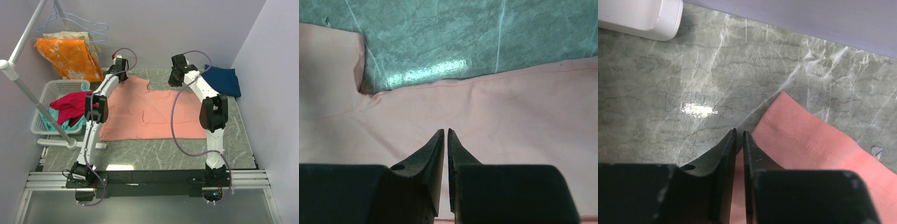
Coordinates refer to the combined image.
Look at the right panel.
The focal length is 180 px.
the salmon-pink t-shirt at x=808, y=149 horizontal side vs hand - right
